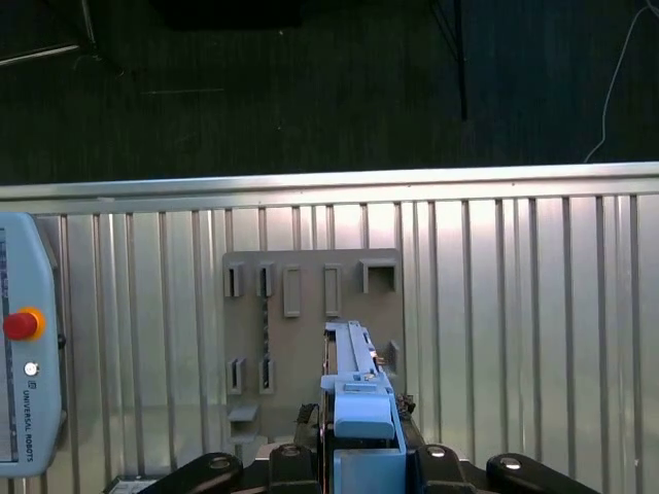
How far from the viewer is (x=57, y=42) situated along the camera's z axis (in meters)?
1.274

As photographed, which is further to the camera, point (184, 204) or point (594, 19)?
point (594, 19)

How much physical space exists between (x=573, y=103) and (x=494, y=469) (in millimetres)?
1490

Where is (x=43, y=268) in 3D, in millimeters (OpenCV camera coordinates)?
(-310, 17, 440)

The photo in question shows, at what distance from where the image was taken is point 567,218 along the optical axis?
1.572ft

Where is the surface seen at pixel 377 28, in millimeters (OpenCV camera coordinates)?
(156, -709, 1279)

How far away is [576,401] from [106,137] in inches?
55.14

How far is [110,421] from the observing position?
484 millimetres

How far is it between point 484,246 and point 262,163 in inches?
36.98

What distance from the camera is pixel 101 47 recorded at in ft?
4.212

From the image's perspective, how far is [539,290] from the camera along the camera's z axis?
479mm

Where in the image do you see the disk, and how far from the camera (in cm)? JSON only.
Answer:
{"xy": [357, 395], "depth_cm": 13.5}

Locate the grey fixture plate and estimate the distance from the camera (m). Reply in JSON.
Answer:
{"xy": [310, 310], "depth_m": 0.470}

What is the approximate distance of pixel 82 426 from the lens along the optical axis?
19.07 inches

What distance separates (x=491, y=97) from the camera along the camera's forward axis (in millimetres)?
1282

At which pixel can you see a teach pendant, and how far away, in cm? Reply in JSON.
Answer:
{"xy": [21, 382], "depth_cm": 44.2}

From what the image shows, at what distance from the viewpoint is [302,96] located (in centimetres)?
128.3

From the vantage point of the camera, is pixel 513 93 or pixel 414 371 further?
pixel 513 93

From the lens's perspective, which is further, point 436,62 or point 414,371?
point 436,62

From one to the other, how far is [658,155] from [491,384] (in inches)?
50.04
